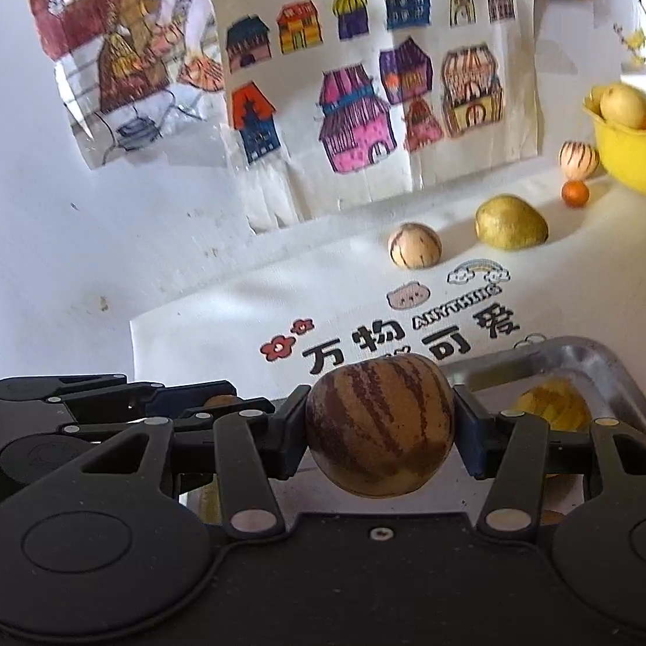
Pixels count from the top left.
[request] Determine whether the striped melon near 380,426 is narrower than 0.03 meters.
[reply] no
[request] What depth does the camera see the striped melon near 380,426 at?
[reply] about 0.109 meters
